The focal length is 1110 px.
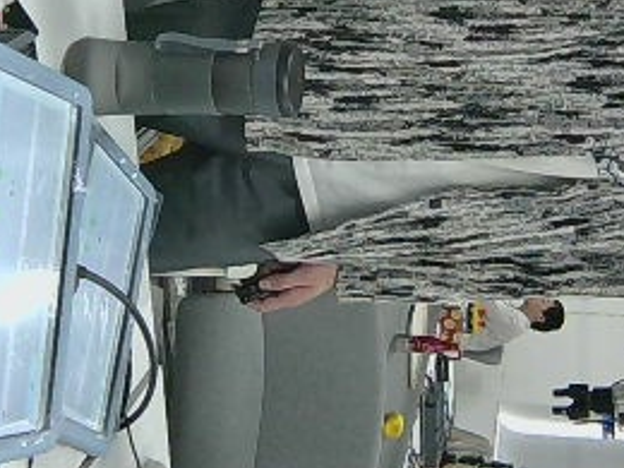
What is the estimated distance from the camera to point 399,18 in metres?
1.157

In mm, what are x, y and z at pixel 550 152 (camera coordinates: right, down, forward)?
(252, -86, 1163)

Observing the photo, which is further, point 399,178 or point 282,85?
point 399,178

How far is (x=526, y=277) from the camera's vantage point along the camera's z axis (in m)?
1.276

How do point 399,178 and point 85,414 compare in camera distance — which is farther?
point 399,178

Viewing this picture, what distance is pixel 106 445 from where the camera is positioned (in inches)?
42.22

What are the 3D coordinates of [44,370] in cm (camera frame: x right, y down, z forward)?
(-20.9, 10.6, 89.2)

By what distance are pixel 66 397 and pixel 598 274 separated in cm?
61.2

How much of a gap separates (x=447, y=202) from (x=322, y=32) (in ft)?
0.778

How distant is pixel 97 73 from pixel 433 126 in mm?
356

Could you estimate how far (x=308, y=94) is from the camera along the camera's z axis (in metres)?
1.165

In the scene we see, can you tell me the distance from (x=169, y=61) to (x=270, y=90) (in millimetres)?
110

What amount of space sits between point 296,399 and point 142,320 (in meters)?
0.779

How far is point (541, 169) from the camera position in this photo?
1184mm

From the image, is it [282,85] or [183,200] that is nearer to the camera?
[282,85]

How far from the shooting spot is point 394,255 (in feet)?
4.290

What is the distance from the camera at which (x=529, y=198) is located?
1.216 meters

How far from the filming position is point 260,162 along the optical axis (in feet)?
4.234

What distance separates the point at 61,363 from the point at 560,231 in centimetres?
58.0

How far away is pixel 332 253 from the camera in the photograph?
51.78 inches

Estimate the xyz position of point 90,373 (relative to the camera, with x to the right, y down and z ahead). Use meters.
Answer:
(-0.198, 0.123, 1.016)
